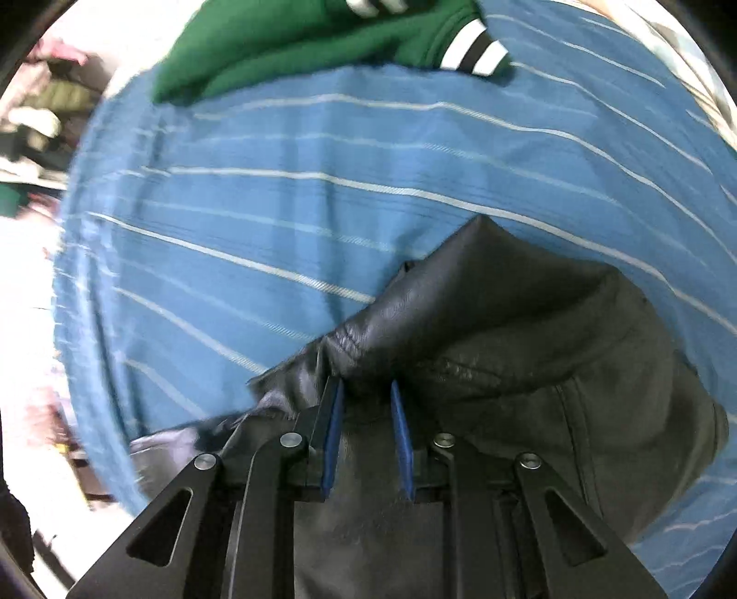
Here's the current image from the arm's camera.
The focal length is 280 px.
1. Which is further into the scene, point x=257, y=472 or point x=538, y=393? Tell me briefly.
point x=538, y=393
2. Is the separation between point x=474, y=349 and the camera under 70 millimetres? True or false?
False
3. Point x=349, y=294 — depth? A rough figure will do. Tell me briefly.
Estimated at 158 millimetres.
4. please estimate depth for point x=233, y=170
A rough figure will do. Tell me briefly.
186 millimetres.
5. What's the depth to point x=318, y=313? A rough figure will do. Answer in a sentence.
I'd say 161 millimetres.
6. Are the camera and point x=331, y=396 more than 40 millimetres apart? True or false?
True
